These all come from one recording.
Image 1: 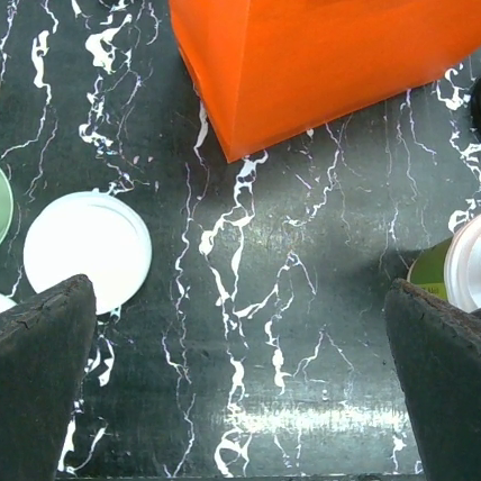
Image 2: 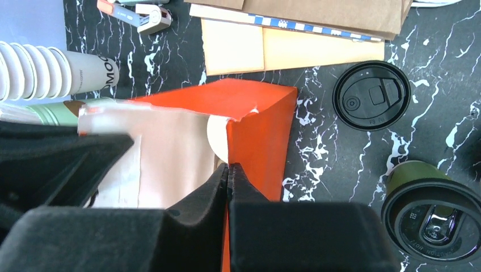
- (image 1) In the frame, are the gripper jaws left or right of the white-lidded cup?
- Left.
